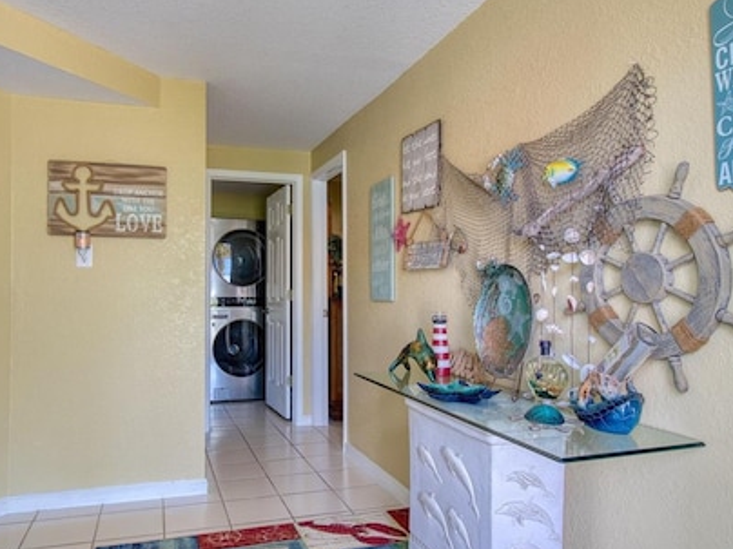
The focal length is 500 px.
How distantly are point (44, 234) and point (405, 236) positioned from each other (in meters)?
1.90

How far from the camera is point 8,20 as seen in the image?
6.22ft

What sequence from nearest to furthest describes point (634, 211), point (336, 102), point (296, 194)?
point (634, 211) → point (336, 102) → point (296, 194)

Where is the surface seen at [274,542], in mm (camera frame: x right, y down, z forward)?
(-419, 1202, 2134)

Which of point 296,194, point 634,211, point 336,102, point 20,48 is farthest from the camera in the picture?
point 296,194

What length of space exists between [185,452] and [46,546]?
31.3 inches

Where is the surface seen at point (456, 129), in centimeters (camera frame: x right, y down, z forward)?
(38, -64, 232)

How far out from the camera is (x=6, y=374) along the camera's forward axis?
2256mm

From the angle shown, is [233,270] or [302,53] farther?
[233,270]

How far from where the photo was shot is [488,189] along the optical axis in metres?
2.04

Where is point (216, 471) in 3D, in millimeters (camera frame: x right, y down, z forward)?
(-949, 1241, 2955)

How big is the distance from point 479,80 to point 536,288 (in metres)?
0.93

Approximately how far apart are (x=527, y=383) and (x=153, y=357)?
1902 millimetres

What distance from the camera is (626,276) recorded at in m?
1.52

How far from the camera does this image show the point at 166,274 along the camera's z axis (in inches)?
103

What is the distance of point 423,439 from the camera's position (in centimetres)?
187

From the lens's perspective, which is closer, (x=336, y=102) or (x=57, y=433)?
(x=57, y=433)

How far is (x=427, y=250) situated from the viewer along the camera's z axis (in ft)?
8.16

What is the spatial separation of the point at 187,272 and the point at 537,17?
6.54 feet

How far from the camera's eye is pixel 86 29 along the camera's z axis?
2.12 m

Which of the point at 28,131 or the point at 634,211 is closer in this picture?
the point at 634,211

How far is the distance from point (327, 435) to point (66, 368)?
2082 mm

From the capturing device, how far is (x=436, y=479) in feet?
5.86
